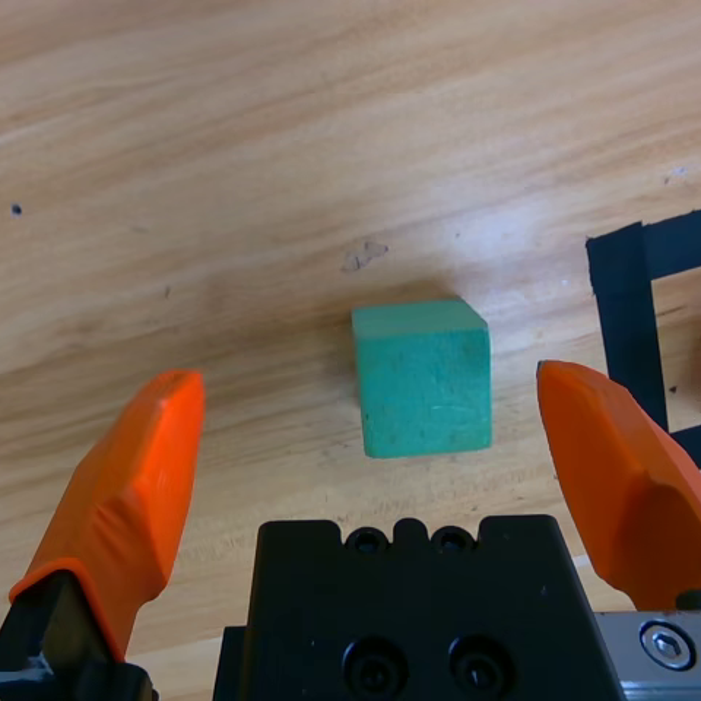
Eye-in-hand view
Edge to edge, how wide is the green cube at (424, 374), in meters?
0.039 meters.

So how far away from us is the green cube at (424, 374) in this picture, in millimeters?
173 millimeters.

